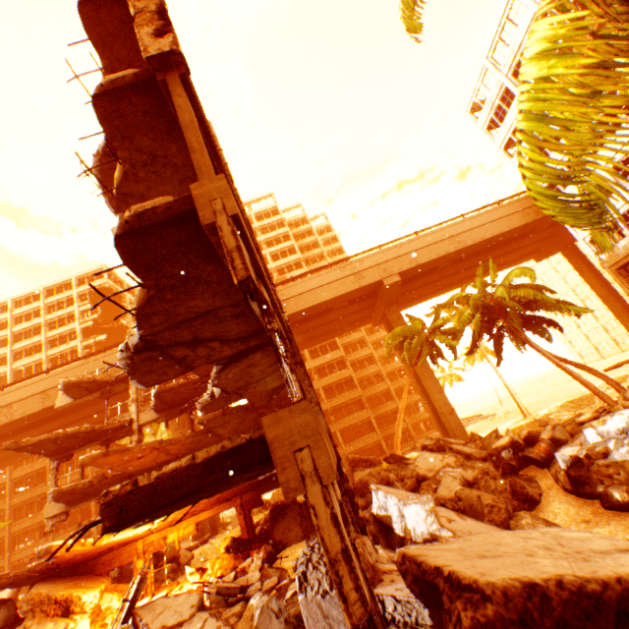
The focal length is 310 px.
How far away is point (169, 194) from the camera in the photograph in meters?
6.82

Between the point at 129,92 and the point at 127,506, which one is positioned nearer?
the point at 127,506

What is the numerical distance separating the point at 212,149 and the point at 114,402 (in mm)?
34103

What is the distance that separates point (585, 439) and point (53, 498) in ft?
74.4

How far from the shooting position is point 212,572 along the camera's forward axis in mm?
12930

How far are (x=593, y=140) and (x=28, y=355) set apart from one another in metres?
66.0

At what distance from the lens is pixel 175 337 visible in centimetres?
642

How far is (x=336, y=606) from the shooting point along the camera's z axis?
463cm

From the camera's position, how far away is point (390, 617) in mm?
4383

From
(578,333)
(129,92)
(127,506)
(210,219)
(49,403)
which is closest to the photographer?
(127,506)

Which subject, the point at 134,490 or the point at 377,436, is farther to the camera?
the point at 377,436

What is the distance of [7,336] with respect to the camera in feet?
155

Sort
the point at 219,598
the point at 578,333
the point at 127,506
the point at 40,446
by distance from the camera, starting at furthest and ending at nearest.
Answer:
the point at 578,333 > the point at 40,446 > the point at 219,598 > the point at 127,506

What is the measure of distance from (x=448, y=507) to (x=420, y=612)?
4.59 m

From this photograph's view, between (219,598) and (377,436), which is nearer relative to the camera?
(219,598)

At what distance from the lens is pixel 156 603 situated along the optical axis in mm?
8156

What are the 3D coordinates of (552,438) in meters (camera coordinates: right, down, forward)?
(8.89, 4.64, 11.73)

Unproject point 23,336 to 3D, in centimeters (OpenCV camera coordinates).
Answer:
(-4372, 332, 4719)

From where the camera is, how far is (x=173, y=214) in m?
3.84

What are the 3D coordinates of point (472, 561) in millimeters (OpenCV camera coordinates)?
(1748, 2739, 3484)

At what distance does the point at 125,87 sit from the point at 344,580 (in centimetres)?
689

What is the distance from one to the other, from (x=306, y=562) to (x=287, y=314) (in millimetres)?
24610

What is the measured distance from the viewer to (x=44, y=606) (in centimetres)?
1233
